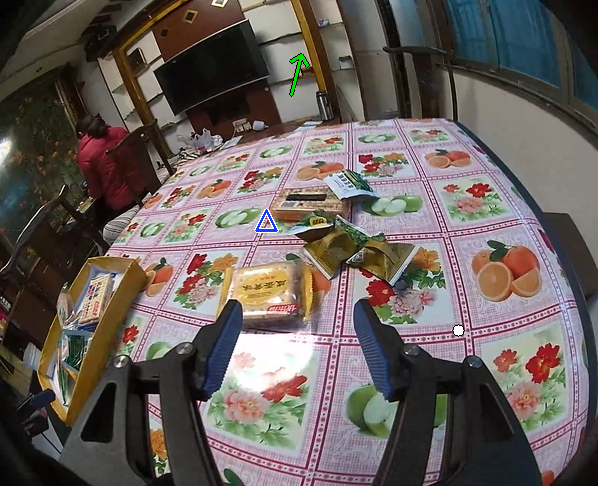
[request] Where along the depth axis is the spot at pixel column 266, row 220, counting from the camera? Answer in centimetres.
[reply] 33.5
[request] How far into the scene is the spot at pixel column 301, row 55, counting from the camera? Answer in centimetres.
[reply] 161.9
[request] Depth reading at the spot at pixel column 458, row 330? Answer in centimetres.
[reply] 15.3
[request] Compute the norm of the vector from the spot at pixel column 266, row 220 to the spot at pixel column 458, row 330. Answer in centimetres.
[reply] 28.3
